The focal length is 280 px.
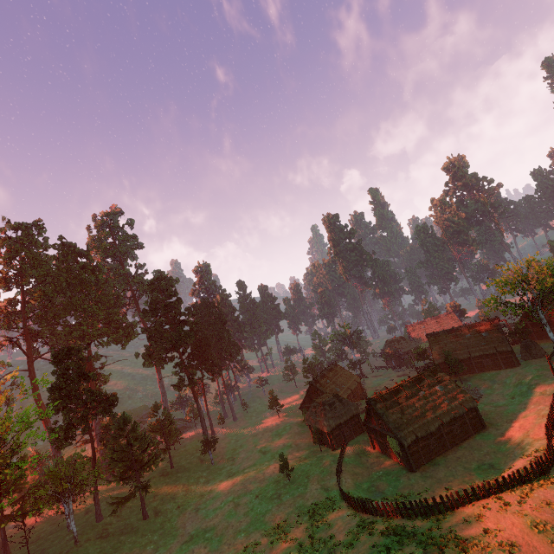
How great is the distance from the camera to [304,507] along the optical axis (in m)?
30.8

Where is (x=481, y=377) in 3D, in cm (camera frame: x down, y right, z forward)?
(1768, 3589, 4856)

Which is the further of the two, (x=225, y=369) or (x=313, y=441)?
(x=225, y=369)

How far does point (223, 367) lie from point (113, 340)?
93.0 ft

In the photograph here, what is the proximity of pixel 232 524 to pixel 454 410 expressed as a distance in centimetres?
3022

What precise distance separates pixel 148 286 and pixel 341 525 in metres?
57.2

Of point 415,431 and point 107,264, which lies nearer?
point 415,431

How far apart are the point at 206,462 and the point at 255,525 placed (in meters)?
21.7

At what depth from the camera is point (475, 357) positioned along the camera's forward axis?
165 feet

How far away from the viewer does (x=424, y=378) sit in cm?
3919

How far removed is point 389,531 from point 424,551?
3.60 m

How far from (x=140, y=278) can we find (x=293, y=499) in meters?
53.4

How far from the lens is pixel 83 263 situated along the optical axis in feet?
191

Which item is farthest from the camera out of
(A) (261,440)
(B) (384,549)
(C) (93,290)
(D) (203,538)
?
(C) (93,290)

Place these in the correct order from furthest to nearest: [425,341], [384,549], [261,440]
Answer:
[425,341] → [261,440] → [384,549]

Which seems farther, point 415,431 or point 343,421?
point 343,421

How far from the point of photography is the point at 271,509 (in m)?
32.5

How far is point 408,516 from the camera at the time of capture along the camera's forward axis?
23469 millimetres

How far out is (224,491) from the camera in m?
39.7

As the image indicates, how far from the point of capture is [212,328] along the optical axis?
68625 mm

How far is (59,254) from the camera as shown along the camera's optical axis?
56562 mm

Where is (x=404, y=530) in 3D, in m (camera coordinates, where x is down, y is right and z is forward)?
(20.18, 10.18, 22.08)

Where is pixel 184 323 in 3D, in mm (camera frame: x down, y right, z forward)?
(9901, -19709, 59219)
